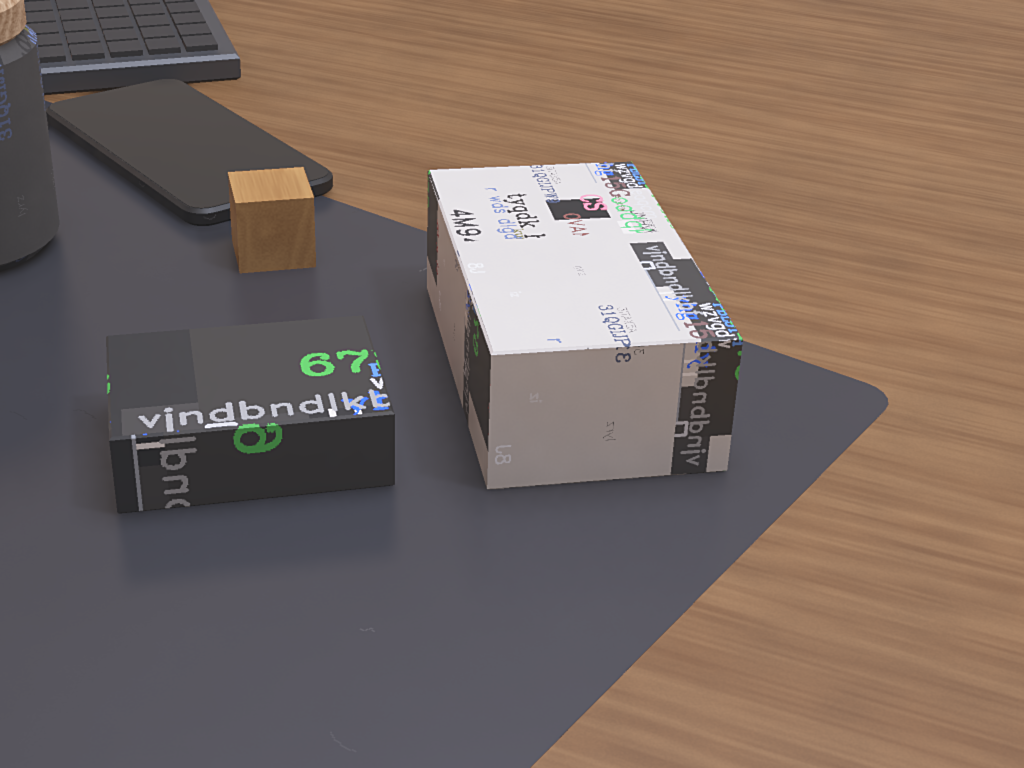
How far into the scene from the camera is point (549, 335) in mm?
498

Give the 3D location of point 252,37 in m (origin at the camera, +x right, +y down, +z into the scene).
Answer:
(-0.143, -0.192, 0.885)

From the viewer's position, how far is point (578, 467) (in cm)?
51.6

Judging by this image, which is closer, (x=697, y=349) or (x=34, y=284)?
(x=697, y=349)

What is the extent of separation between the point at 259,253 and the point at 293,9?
337 millimetres

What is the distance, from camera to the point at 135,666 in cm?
43.6

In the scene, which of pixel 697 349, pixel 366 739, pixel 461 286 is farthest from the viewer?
pixel 461 286

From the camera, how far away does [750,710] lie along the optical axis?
1.409ft

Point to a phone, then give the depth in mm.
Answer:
(177, 145), 728 mm

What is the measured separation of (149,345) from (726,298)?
23.1cm

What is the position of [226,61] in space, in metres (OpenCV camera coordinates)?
(-0.146, -0.165, 0.818)

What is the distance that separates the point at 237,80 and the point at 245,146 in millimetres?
110

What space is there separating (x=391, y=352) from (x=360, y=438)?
0.092m

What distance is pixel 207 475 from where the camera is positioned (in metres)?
0.496

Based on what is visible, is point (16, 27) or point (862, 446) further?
point (16, 27)

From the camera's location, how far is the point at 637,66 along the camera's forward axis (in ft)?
2.838

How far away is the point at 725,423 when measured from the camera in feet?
1.697

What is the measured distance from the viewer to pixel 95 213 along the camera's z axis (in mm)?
683
